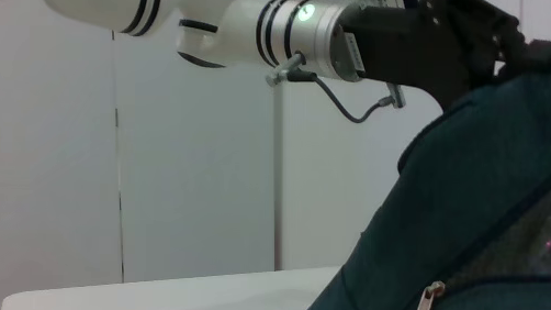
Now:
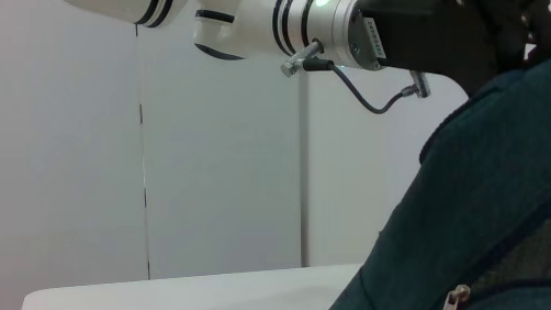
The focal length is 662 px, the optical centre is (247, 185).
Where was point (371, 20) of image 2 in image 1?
[351, 35]
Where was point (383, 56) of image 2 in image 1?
[362, 69]
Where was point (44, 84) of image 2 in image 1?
[20, 86]
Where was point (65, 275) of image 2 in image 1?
[38, 278]
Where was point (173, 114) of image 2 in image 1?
[150, 119]
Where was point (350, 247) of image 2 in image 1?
[324, 252]
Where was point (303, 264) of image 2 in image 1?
[276, 267]
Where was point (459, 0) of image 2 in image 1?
[435, 20]
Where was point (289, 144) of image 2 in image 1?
[264, 150]
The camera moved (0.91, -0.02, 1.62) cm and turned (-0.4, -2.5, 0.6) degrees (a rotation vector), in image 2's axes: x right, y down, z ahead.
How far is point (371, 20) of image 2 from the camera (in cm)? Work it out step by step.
Match in image 1: (351, 35)
Lens distortion: small
Corrected for the turn = (351, 35) rotated by (0.4, 2.5, -0.6) degrees = (379, 28)
Parallax in x = 379 - 371 = 8 px, too small to triangulate
Depth ~ 42.9 cm
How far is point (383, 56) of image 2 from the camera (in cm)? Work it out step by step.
Match in image 1: (362, 69)
Lens distortion: small
Corrected for the turn = (362, 69) rotated by (0.4, 2.5, -0.6) degrees = (391, 62)
Parallax in x = 391 - 383 = 8 px, too small to triangulate
Depth ~ 44.1 cm
